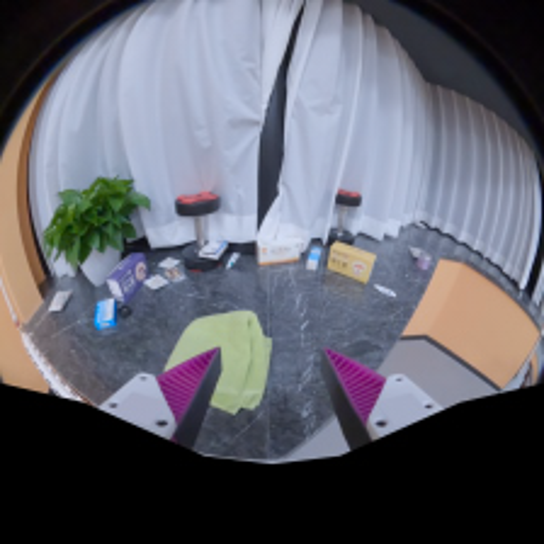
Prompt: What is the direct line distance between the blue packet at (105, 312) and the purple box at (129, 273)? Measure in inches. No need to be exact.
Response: Close to 6 inches.

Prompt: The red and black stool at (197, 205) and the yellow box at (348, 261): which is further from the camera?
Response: The yellow box.

